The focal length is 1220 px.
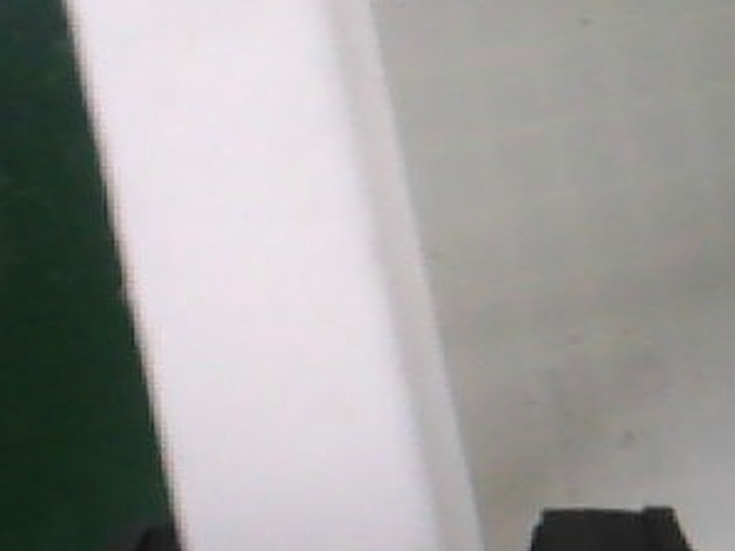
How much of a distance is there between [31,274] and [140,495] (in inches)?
2.34

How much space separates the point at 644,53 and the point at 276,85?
225 mm

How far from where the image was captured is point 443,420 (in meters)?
0.085

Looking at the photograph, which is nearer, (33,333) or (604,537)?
(604,537)

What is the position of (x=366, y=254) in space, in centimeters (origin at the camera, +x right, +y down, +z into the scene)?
(0.0, -0.1, 8.5)

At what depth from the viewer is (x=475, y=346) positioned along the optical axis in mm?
295

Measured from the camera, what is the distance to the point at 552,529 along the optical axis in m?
0.104

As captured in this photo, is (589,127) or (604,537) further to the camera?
(589,127)

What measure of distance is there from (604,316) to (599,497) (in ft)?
0.146

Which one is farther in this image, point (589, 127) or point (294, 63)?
point (589, 127)

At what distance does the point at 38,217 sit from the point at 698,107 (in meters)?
0.160

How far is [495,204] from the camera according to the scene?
11.49 inches

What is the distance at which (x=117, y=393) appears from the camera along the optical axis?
298mm

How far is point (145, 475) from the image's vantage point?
0.981ft

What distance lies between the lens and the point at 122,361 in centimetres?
29.7

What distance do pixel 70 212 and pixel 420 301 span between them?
0.732 feet

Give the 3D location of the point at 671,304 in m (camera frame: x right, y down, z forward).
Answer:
(0.074, 0.007, 0.296)

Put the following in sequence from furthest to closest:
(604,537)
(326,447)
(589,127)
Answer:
(589,127), (604,537), (326,447)

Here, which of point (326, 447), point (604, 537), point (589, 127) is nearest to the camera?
point (326, 447)

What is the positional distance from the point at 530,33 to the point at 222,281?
224mm

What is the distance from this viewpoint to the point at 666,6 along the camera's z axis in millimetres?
295

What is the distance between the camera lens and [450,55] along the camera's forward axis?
29.5 centimetres

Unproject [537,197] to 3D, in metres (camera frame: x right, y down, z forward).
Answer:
(0.041, -0.019, 0.292)
